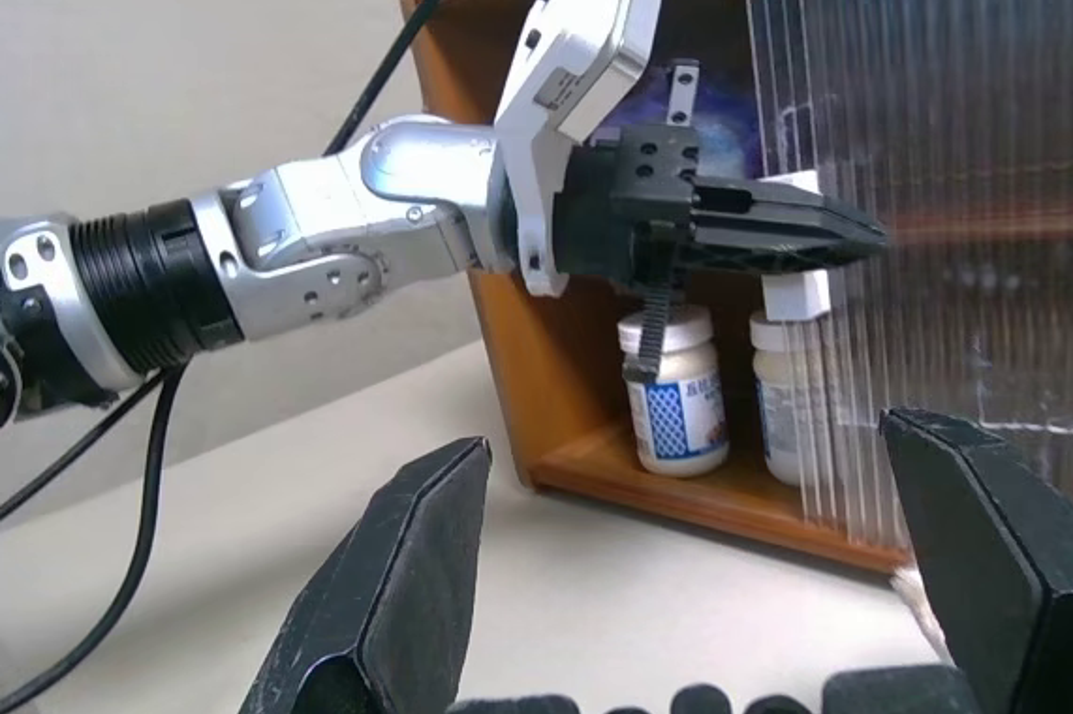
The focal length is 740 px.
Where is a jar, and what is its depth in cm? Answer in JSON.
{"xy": [679, 414], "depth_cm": 42.3}
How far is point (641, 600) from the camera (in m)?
0.357
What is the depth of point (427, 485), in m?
0.089
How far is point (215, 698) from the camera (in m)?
0.336
